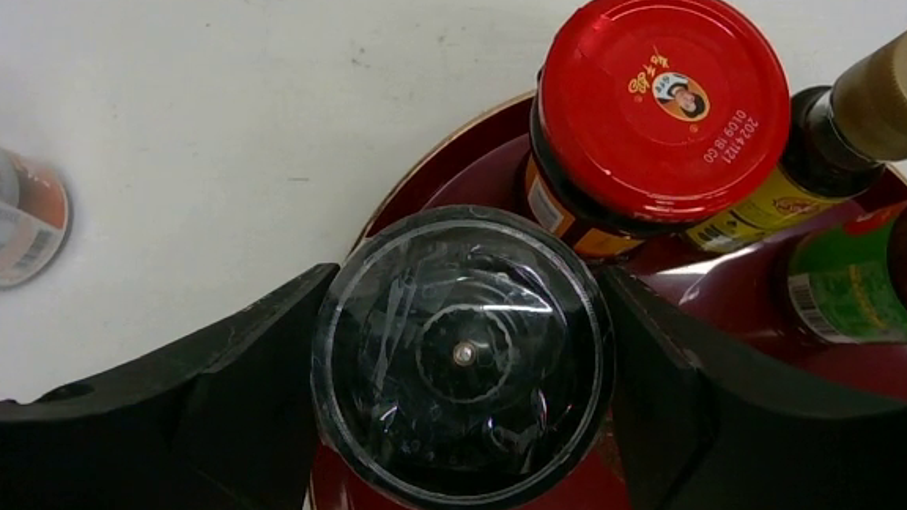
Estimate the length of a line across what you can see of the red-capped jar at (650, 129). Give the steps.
Actual span: about 6.4 cm
Edge pixels: (592, 0), (692, 221)
Span in pixels = sqrt((692 - 592)^2 + (221 - 0)^2) = 243 px
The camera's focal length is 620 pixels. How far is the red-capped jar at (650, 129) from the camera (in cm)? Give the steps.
Distance = focal length * actual span / span in pixels = 620 * 6.4 / 243 = 16.3 cm
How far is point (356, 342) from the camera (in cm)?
12.6
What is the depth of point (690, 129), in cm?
15.7
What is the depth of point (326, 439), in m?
0.124
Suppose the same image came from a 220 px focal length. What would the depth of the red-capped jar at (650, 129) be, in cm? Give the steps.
Distance = focal length * actual span / span in pixels = 220 * 6.4 / 243 = 5.8 cm
